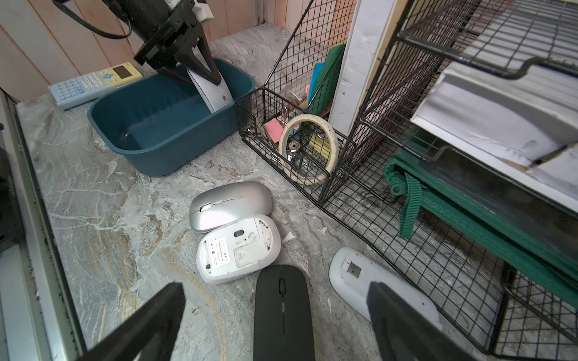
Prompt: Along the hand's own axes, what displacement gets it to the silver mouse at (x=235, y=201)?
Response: 5.9cm left, then 5.9cm down, then 16.7cm forward

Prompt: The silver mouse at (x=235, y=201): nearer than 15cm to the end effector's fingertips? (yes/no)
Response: No

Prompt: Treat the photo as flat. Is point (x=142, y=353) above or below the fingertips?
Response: Below

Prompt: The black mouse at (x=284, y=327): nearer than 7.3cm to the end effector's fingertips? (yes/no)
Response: No

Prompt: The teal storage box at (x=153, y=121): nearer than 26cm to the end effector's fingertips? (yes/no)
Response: No

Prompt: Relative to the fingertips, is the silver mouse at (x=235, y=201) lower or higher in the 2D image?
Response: Higher

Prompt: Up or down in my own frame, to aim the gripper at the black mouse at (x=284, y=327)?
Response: Down

